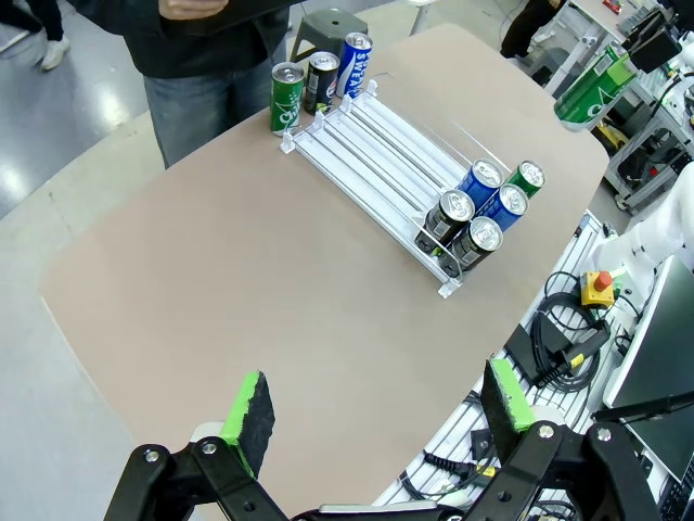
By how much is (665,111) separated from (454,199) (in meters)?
1.912

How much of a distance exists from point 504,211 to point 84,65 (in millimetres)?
2425

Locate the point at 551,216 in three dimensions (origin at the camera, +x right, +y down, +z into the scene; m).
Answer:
(0.421, -0.101, 0.729)

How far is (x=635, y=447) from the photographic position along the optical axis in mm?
677

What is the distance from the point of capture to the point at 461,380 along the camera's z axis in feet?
1.853

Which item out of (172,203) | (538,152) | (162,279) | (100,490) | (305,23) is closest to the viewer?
(162,279)

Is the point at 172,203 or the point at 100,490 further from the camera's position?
the point at 100,490

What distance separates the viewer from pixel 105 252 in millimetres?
531

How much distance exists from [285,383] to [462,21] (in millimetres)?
3071

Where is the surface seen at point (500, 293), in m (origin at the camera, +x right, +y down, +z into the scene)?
(0.263, 0.048, 0.636)

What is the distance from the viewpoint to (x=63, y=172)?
147.8 centimetres

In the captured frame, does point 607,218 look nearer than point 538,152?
No

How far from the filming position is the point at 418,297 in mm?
602

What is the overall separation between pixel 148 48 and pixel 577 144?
0.996 meters

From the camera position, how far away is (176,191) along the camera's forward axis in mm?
589

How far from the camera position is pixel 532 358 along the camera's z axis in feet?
2.458

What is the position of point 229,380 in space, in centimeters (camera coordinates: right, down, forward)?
(-15.9, 15.6, 50.3)

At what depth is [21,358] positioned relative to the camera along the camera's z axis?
1.151 m

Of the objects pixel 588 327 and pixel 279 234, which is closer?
pixel 279 234

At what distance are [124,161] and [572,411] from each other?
1908mm

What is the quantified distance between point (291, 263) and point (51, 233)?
1438 mm

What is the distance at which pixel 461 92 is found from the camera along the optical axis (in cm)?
81.8

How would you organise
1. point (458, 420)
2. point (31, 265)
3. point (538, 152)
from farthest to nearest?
point (31, 265) → point (538, 152) → point (458, 420)
